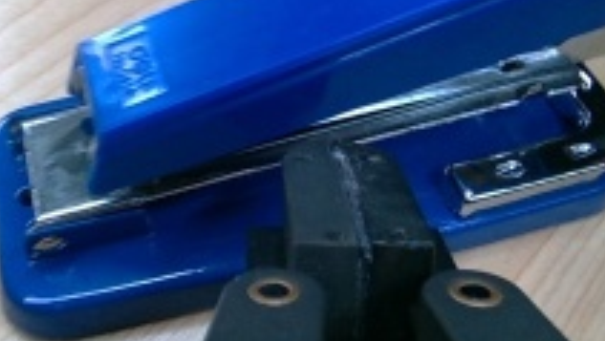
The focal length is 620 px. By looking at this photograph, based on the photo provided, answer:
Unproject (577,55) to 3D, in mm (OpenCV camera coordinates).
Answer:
(57, -24, 133)

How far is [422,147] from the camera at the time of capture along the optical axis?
0.129m

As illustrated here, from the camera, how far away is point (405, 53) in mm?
101

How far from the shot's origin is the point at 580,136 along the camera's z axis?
0.436 ft

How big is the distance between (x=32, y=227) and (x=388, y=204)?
6.5 centimetres

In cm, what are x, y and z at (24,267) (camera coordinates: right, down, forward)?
(-4.8, 1.7, 10.5)

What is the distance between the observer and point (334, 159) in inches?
3.32

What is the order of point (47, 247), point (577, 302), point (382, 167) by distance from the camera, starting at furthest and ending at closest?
point (577, 302) > point (47, 247) > point (382, 167)

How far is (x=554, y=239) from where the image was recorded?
0.136 metres

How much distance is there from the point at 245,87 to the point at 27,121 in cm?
5.0

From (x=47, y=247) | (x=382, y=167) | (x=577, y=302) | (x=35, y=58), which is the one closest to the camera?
(x=382, y=167)

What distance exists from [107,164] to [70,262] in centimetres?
2.1

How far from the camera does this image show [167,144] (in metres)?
0.099

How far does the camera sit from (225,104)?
0.320 feet

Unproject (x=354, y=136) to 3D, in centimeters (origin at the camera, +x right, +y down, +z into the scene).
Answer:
(0.9, -0.6, 11.5)

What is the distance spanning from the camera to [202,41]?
0.103 m

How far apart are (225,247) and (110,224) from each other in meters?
0.021

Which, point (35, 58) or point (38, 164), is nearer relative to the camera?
point (38, 164)

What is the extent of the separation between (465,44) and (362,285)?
5.5cm

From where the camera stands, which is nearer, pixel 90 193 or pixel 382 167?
pixel 382 167

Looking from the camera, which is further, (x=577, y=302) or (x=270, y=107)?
(x=577, y=302)

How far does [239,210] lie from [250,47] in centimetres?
2.9

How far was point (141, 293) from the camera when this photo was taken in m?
0.106
